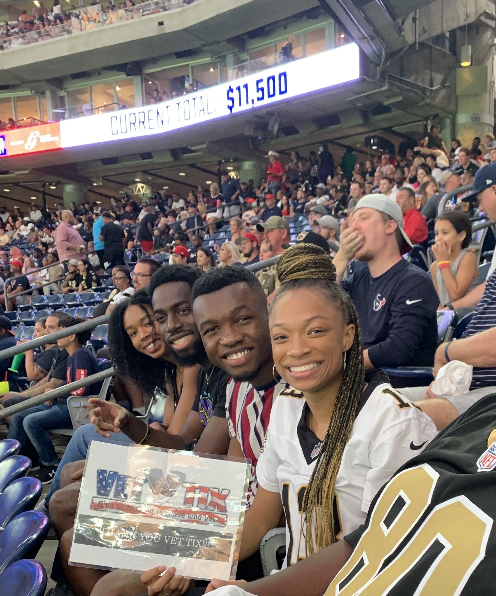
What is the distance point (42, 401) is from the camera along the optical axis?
3.47 meters

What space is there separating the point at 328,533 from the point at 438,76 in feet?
49.2

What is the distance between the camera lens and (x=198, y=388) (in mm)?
2400

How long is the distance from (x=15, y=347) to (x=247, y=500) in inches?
86.1

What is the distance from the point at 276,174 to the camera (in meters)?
13.5

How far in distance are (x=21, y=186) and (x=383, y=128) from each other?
48.8 ft

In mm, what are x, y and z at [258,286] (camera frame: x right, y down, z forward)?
(35, -40, 1922)

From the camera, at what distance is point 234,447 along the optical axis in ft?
6.19

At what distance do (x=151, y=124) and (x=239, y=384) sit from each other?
1519cm

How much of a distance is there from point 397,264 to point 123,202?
17.9 m

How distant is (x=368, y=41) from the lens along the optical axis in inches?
412

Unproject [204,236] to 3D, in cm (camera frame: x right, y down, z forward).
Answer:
(-96, -136, 1228)

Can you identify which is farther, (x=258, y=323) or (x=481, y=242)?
(x=481, y=242)

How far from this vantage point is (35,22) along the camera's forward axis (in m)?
19.6

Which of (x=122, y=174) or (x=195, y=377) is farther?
(x=122, y=174)

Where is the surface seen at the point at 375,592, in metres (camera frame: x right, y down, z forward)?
(0.20, 0.47, 0.88)

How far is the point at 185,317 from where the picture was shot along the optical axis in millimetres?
2289

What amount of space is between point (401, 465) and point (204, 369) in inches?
50.2

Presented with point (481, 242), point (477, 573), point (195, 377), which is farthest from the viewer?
point (481, 242)

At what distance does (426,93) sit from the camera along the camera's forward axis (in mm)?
13398

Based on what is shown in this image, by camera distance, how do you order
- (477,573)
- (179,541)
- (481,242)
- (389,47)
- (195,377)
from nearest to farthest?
(477,573) → (179,541) → (195,377) → (481,242) → (389,47)

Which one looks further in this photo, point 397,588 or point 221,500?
point 221,500

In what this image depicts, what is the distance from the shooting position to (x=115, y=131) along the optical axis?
16.6 metres
